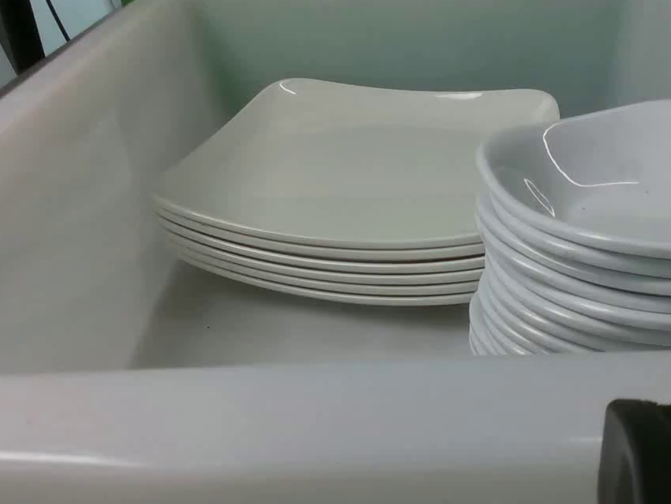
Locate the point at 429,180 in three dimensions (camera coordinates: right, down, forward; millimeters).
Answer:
(60, -45, 448)

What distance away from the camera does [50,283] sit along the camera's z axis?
32.9 centimetres

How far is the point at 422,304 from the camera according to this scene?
379mm

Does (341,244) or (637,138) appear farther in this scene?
(341,244)

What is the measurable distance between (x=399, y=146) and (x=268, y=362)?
0.19 m

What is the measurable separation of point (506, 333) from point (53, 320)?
20.1 cm

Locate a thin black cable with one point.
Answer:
(49,5)

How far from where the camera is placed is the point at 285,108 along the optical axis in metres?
0.54

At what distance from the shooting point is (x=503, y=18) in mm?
557

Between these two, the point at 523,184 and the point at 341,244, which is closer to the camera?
the point at 523,184

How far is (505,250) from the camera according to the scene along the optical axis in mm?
247

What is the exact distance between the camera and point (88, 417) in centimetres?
14.8

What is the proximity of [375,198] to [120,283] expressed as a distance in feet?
0.50

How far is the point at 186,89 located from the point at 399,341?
0.26m

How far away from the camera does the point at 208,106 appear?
56.3 cm

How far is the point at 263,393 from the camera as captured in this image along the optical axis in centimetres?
14.8

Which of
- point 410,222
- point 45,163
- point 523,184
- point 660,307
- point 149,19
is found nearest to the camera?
point 660,307

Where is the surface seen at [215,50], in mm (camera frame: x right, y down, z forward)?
(-96, -162, 588)
